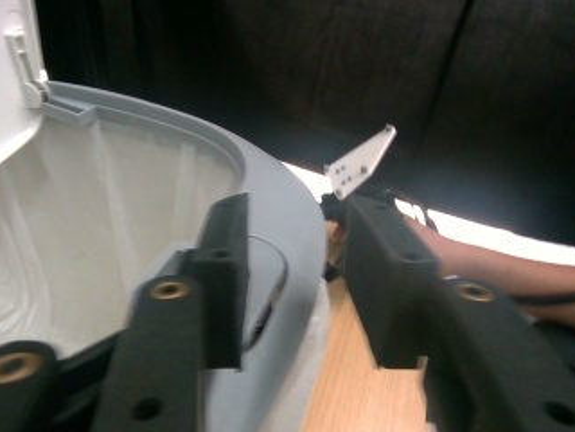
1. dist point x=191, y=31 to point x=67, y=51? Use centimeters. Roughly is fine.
45 cm
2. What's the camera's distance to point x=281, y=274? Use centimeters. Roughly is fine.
11 cm
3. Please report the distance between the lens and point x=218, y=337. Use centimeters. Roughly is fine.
8 cm
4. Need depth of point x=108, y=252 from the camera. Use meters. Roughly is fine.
0.25 m
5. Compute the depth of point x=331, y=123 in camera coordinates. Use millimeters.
1283 mm
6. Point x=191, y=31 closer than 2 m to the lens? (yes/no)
Yes
